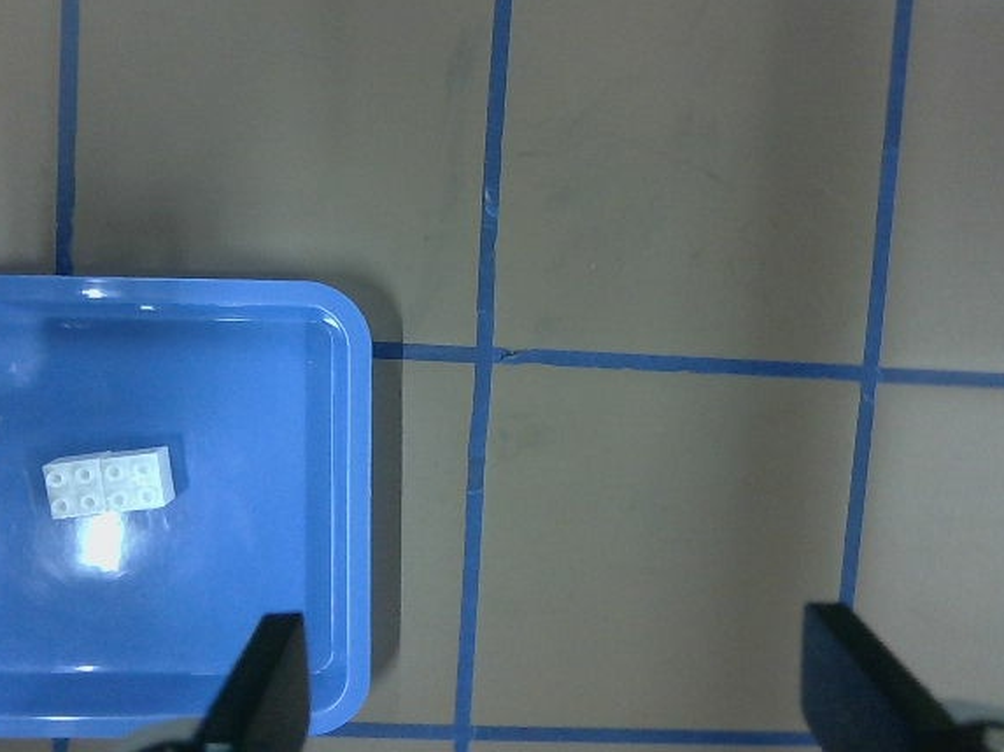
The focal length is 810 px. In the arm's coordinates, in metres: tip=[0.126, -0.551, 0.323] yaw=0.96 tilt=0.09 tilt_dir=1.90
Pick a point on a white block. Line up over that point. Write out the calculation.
White block: pixel (109, 481)
Where the gripper would land: (481, 408)
Gap right in the picture ≈ -0.212 m
Gap up in the picture ≈ -0.032 m
Picture right, in the arm's axes = (cos(yaw), sin(yaw)) = (cos(0.96), sin(0.96)) = (0.574, 0.819)
Picture up, in the arm's axes = (-sin(yaw), cos(yaw)) = (-0.819, 0.574)
Move = gap right × picture right + gap up × picture up = -0.212 × (0.574, 0.819) + (-0.032) × (-0.819, 0.574) = (-0.095, -0.192) m
Target = tip + move = (0.126, -0.551) + (-0.095, -0.192) = (0.031, -0.743) m
Length of the move = √((-0.095)² + (-0.192)²) = 0.214 m
Already lined up (within 0.02 m)? 0.214 ≥ 0.02, so no
